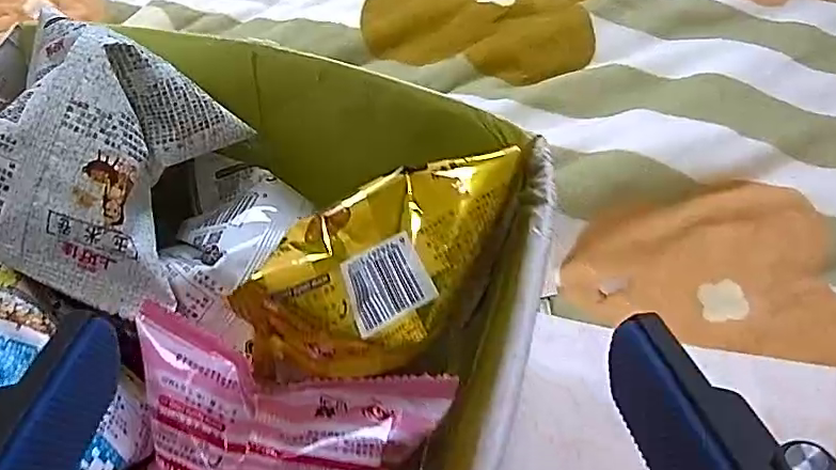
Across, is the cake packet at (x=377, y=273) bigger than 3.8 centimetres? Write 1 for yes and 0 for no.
1
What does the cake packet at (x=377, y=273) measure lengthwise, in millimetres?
I'd say 101 millimetres.
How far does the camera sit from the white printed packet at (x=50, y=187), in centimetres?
About 20.6 centimetres.
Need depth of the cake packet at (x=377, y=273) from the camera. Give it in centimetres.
20.2 centimetres from the camera.
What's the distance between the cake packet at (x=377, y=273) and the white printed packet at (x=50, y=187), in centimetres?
Estimated: 11.3 centimetres.
